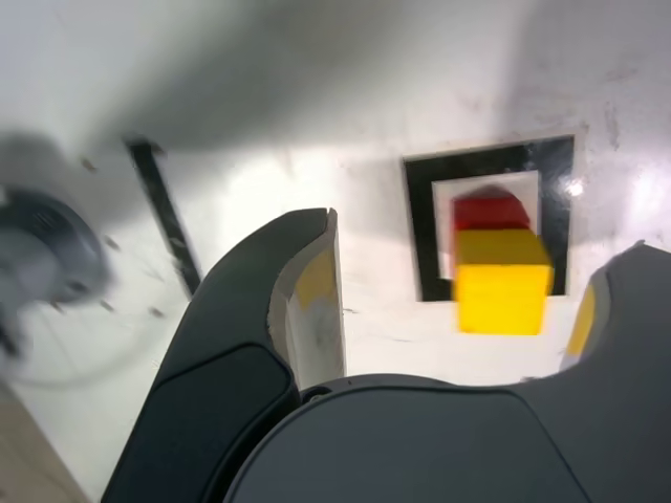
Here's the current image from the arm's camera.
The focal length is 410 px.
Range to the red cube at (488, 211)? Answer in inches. 9.2 in
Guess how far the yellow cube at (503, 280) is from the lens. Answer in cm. 18.7 cm
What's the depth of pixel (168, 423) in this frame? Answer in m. 0.063 m
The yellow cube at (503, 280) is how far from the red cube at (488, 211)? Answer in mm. 59 mm
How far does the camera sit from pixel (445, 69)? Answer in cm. 22.6 cm
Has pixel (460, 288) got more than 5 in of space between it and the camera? Yes
